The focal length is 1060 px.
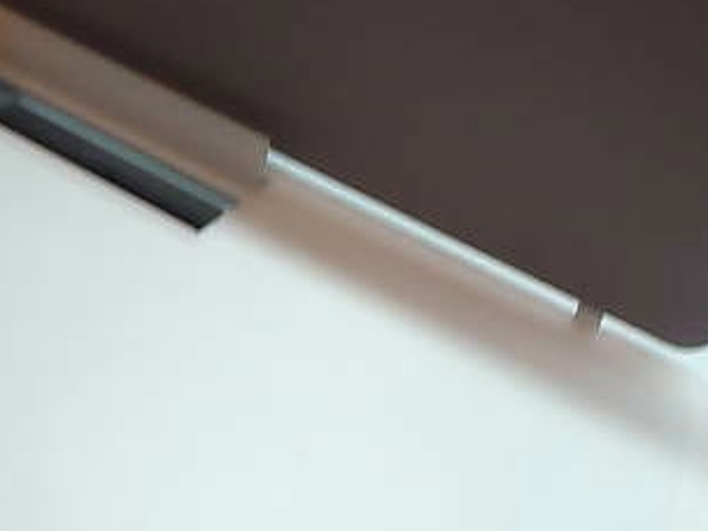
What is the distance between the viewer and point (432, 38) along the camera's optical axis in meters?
0.86

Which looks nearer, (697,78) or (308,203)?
(697,78)

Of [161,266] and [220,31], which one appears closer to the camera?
[161,266]

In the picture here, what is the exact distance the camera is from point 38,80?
1057mm

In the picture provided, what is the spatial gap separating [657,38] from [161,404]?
43.8 cm

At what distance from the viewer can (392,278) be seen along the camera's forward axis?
3.023ft

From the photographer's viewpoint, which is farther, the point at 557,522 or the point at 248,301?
the point at 248,301

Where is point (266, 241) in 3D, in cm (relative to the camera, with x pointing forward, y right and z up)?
(93.0, -7.7, 2.1)

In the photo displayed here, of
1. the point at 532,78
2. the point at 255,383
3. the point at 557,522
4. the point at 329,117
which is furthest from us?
the point at 329,117

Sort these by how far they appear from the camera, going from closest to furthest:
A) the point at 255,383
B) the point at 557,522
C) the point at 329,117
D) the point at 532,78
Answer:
the point at 557,522, the point at 255,383, the point at 532,78, the point at 329,117

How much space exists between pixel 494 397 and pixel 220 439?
224 mm

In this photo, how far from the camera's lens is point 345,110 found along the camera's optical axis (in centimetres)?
93.8

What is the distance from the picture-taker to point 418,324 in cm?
87.8

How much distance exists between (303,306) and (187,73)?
284mm

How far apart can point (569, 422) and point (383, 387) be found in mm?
148

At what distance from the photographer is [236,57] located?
0.97m

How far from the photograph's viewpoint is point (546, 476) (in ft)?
2.51

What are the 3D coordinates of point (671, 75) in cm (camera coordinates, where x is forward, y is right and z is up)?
(77.7, 22.8, 13.6)

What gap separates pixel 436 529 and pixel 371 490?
52 millimetres

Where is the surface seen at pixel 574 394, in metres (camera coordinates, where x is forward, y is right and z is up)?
(0.845, 0.176, -0.104)

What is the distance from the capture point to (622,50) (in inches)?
30.92

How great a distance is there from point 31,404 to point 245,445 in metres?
0.15

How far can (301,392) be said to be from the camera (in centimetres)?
78.5
